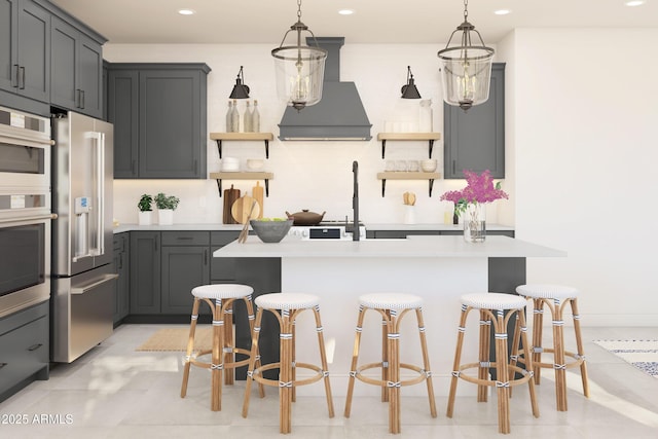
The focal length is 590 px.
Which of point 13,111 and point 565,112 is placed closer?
point 13,111

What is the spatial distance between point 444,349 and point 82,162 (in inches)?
108

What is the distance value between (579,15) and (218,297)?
406cm

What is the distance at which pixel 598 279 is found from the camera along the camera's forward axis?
557cm

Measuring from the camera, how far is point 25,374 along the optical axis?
3.54 m

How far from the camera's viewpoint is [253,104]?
237 inches

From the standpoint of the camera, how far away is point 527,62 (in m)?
5.57

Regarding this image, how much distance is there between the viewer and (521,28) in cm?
553

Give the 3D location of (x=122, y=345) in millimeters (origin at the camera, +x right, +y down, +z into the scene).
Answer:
(-1652, 1013, 4707)

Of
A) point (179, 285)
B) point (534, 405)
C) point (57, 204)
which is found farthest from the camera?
point (179, 285)

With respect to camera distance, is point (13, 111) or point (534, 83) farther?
point (534, 83)

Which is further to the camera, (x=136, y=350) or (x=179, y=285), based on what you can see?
(x=179, y=285)

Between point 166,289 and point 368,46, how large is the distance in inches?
124

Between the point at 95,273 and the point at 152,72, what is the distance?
229cm

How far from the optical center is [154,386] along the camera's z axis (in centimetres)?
369

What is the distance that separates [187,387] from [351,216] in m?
2.85

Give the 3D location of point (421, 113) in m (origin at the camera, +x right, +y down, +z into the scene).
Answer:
(0.93, -1.07, 5.95)

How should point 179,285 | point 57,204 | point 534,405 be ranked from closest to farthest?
1. point 534,405
2. point 57,204
3. point 179,285

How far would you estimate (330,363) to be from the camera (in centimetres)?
352

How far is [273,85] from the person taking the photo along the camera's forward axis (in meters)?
6.06

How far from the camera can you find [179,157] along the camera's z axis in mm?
5773

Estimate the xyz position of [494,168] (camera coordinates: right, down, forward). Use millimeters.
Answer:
(1631, -508, 5805)

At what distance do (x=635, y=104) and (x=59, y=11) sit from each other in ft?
16.3
